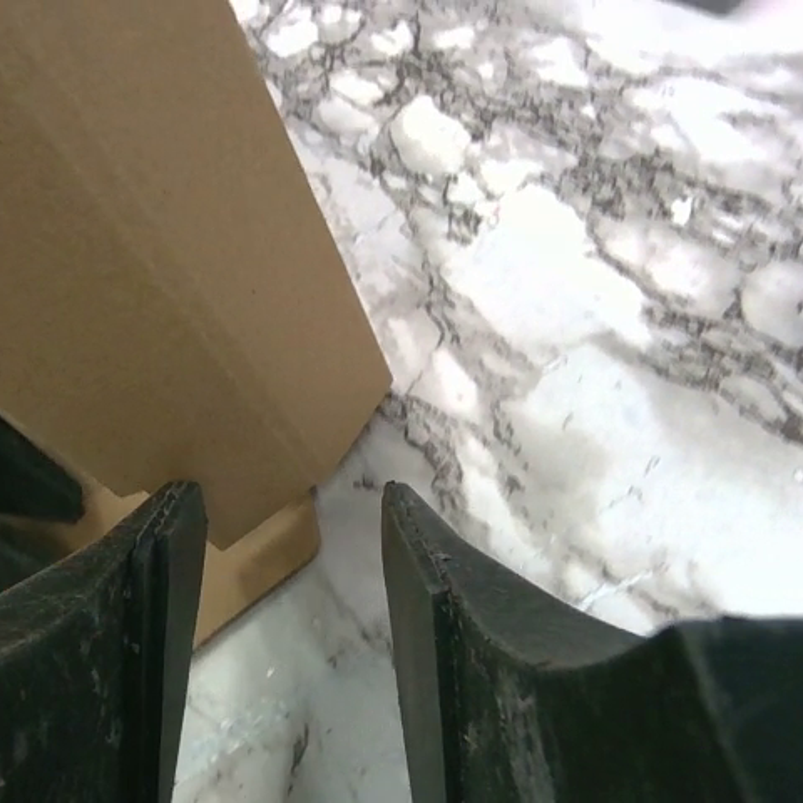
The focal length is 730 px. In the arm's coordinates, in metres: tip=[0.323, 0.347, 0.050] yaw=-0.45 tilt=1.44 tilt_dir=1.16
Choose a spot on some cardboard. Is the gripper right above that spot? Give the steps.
Cardboard: at (37, 158)
Spot straight below the gripper: (338, 557)
Error right in the image ≈ -0.008 m
Error up in the image ≈ 0.016 m
Image right, in the arm's axes = (cos(yaw), sin(yaw)) = (cos(-0.45), sin(-0.45)) = (0.900, -0.435)
Image up, in the arm's axes = (-sin(yaw), cos(yaw)) = (0.435, 0.900)
Move = error right * image right + error up * image up = -0.008 * (0.900, -0.435) + 0.016 * (0.435, 0.900) = (0.000, 0.018) m
Goal = tip + move = (0.323, 0.347) + (0.000, 0.018) = (0.323, 0.365) m
Length of the move = sqrt(0.000^2 + 0.018^2) = 0.018 m
Lined up (within 0.02 m)? 0.018 < 0.02, so yes
